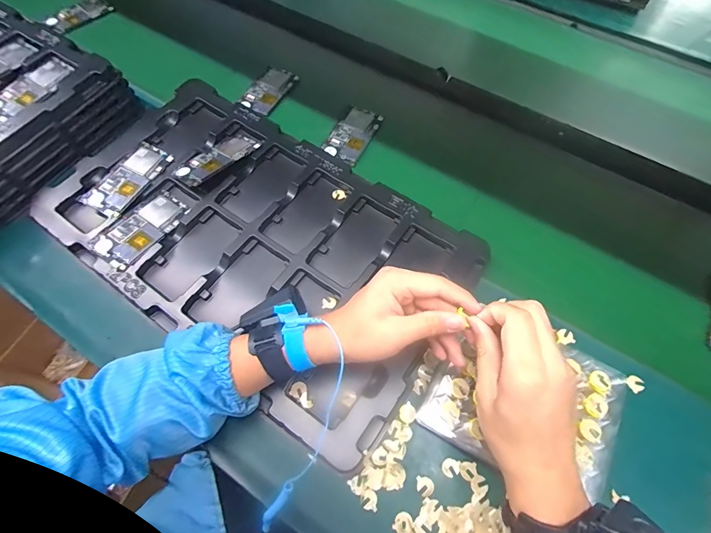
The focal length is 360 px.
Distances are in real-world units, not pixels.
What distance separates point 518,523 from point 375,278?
222mm

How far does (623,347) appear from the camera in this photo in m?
0.490

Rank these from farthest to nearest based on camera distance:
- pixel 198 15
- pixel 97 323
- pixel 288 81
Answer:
1. pixel 198 15
2. pixel 288 81
3. pixel 97 323

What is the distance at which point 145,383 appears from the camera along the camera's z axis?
0.344m

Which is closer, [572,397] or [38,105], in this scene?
[572,397]

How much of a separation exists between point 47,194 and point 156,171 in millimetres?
152

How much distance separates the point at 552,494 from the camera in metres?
0.271

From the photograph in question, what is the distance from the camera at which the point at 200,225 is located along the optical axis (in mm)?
505

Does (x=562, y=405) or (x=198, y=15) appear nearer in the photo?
(x=562, y=405)

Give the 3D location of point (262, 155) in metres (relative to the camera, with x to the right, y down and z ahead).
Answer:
(-0.141, -0.168, 0.546)

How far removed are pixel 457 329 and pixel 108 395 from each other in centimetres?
33.3

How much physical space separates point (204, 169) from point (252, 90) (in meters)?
0.198

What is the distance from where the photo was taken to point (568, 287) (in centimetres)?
51.6

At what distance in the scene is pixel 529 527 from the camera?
0.273 metres

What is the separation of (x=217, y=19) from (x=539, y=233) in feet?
3.533

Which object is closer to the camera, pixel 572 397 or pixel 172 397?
pixel 572 397

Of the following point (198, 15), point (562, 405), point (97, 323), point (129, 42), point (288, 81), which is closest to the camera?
point (562, 405)

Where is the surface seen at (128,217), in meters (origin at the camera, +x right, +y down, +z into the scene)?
(-0.310, -0.067, 0.494)

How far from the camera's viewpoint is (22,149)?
485 mm

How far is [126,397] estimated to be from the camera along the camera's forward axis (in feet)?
1.120

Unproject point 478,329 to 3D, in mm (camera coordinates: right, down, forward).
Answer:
(108, 55, 316)

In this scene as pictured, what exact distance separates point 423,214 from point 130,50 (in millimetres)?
748

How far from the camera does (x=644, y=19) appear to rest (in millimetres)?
790
